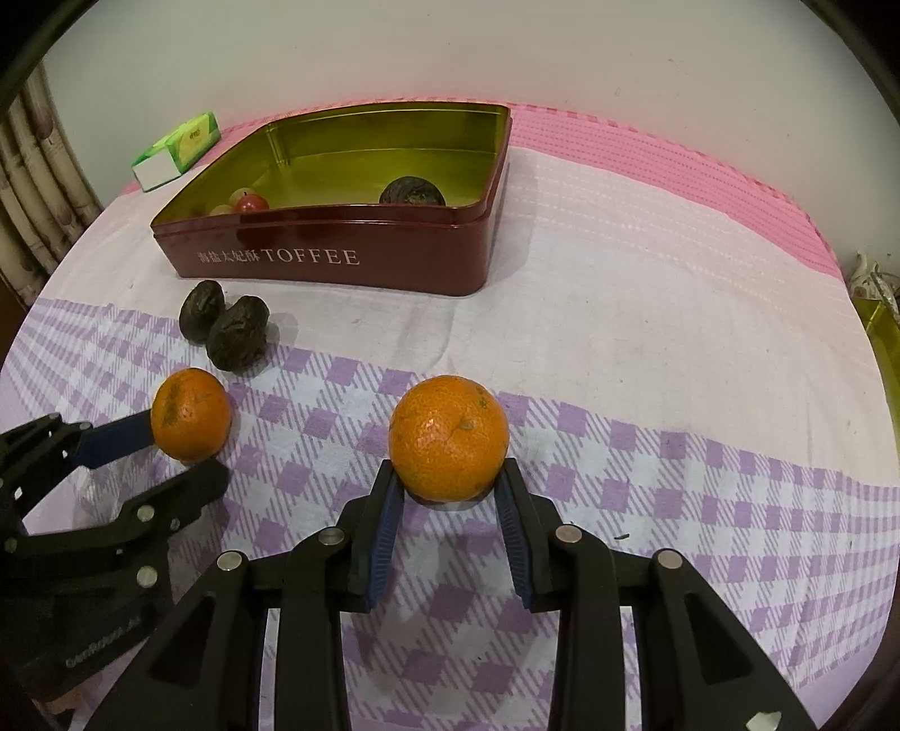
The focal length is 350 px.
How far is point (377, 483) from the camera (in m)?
0.103
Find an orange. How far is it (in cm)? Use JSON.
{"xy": [448, 435], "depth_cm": 10.4}
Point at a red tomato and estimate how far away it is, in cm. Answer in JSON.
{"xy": [251, 201], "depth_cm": 19.4}
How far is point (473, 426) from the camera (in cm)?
10.6
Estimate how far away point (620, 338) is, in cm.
15.7
